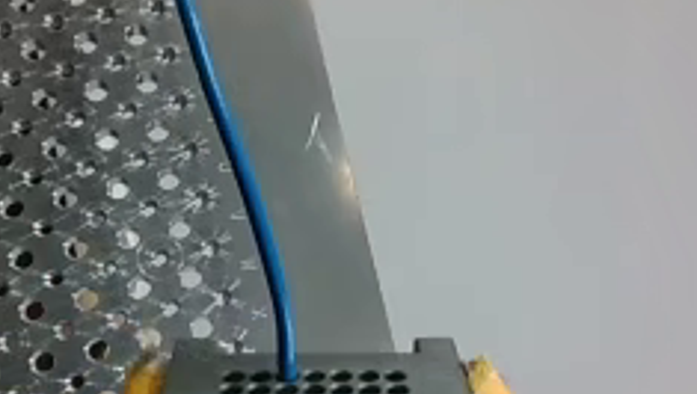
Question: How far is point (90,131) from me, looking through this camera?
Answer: About 34.4 cm

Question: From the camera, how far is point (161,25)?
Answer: About 36.0 cm

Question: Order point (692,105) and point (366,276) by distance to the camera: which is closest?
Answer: Point (366,276)

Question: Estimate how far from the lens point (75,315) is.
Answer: About 32.7 cm

